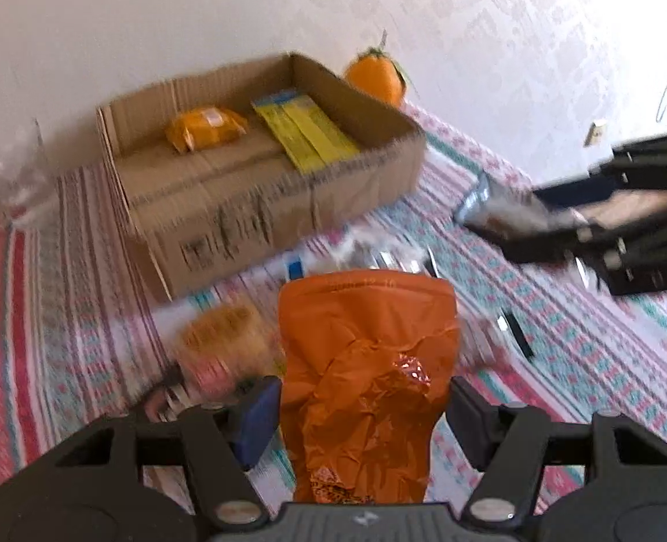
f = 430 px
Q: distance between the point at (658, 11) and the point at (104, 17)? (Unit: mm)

They're about 1504 mm apart.

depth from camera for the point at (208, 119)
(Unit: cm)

Its depth is about 43.1 cm.

